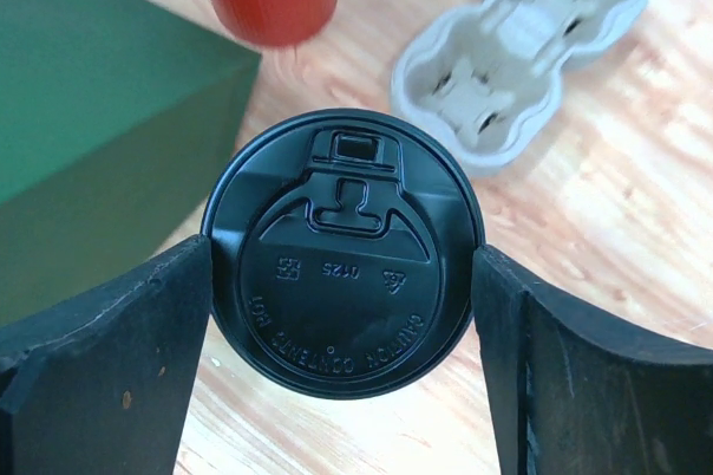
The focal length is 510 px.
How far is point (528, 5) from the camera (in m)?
0.364
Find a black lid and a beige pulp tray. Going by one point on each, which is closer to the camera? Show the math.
Black lid: pixel (344, 229), depth ≈ 14.1 cm
Beige pulp tray: pixel (476, 78), depth ≈ 38.9 cm
Compare the depths: 14.1 < 38.9
Closer to the camera: black lid
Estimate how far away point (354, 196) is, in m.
0.142
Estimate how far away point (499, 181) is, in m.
0.412
